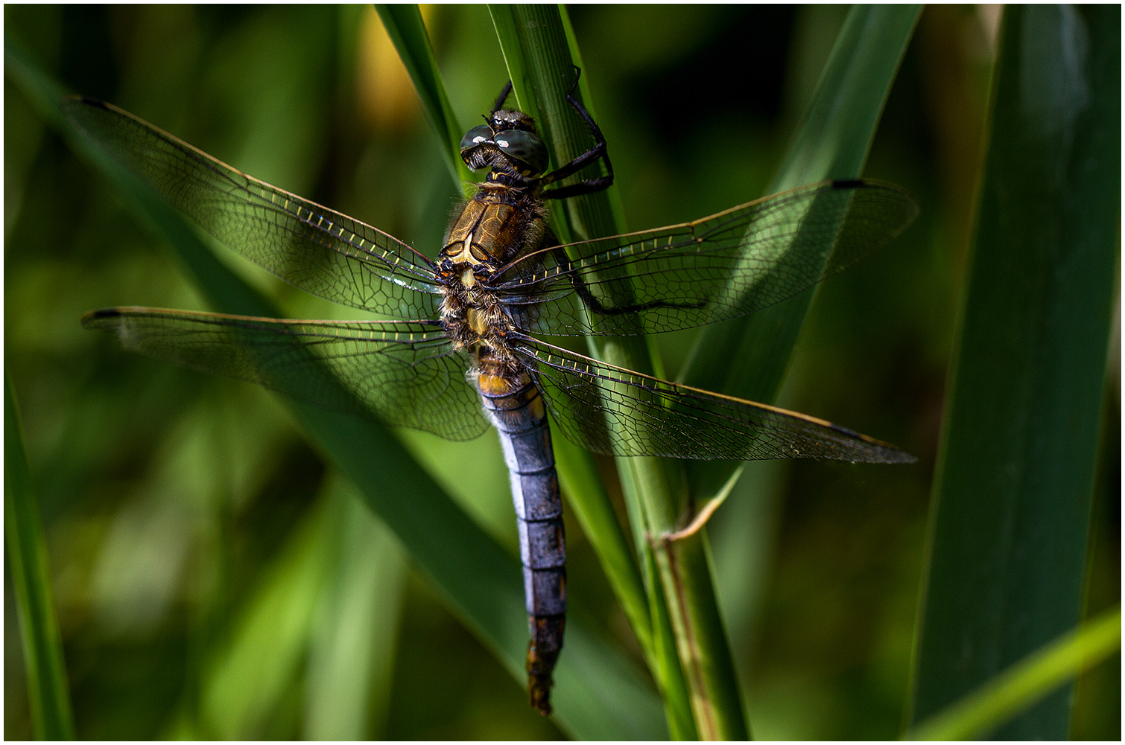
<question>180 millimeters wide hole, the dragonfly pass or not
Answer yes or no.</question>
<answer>yes</answer>
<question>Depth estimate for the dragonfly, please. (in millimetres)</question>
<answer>75</answer>
